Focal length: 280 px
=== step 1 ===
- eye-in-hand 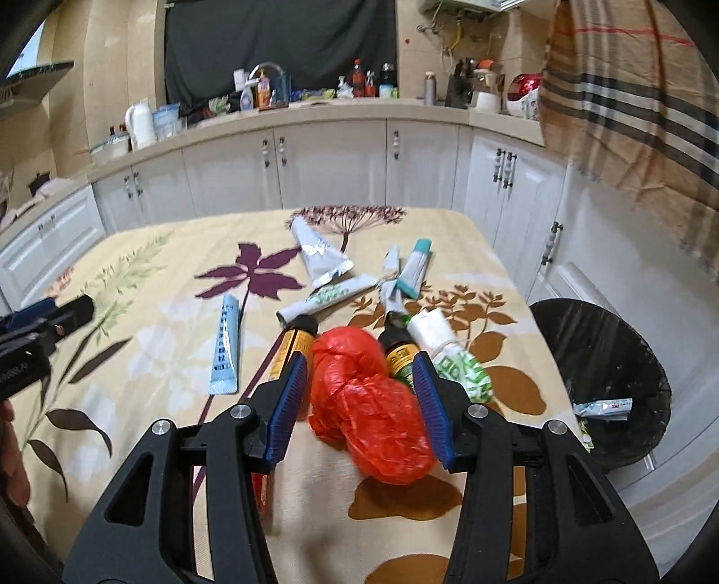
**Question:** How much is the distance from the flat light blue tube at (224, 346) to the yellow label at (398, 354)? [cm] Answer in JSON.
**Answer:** {"value_cm": 12.5}

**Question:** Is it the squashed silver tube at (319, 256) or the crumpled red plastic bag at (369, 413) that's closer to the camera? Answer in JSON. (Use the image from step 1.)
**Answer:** {"value": "crumpled red plastic bag"}

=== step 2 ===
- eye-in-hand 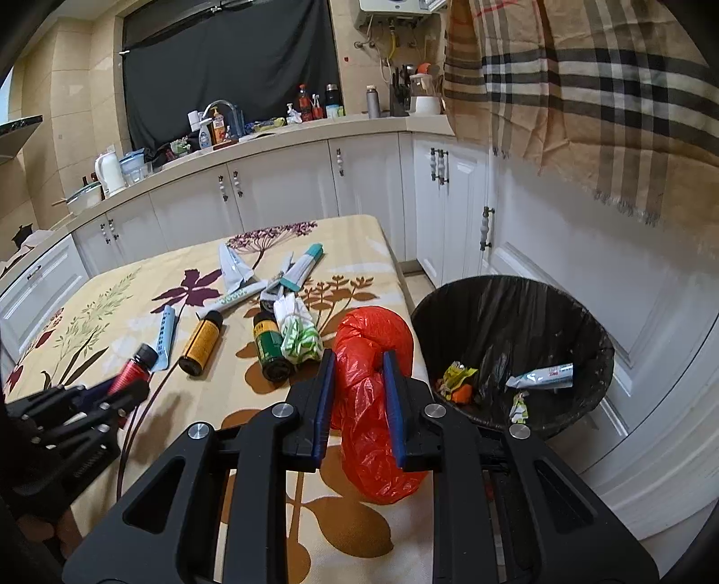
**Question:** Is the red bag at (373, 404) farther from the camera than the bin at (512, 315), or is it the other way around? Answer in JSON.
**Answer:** {"value": "bin"}

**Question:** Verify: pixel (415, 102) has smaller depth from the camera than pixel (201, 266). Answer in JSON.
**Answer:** {"value": false}

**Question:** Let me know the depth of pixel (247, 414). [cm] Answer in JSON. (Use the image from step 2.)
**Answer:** {"value_cm": 17.2}

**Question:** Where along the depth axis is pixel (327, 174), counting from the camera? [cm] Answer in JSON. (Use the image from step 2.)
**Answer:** {"value_cm": 108.4}

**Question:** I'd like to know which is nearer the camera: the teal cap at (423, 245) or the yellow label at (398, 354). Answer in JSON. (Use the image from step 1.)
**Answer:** {"value": "yellow label"}

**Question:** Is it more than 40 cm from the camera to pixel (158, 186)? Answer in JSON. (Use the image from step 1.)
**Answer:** {"value": true}

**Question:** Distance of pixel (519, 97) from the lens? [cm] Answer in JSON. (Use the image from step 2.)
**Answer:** {"value_cm": 31.9}

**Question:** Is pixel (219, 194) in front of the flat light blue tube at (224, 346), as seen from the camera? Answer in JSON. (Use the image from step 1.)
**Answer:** {"value": false}

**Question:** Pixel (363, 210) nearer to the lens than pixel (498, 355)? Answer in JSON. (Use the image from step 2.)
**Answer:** {"value": false}

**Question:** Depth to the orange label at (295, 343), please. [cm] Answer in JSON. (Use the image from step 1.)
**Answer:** {"value_cm": 17.2}

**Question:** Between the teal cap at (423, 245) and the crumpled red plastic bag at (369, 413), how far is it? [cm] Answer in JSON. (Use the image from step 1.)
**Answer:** {"value_cm": 20.5}

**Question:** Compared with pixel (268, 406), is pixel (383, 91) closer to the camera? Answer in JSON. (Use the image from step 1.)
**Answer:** {"value": false}

